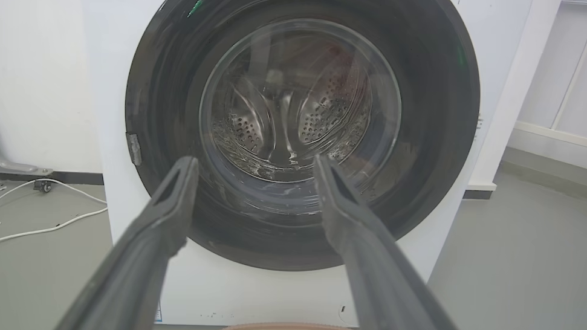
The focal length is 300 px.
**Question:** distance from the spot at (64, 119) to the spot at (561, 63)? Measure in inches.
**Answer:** ~90.1 in

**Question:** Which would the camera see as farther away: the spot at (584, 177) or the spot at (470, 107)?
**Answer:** The spot at (584, 177)

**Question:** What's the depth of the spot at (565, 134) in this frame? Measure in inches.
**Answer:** ~66.3 in

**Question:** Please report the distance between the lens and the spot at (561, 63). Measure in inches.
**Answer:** ~61.8 in

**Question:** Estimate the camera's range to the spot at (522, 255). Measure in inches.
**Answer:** ~40.3 in

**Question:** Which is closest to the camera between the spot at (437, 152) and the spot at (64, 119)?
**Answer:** The spot at (437, 152)

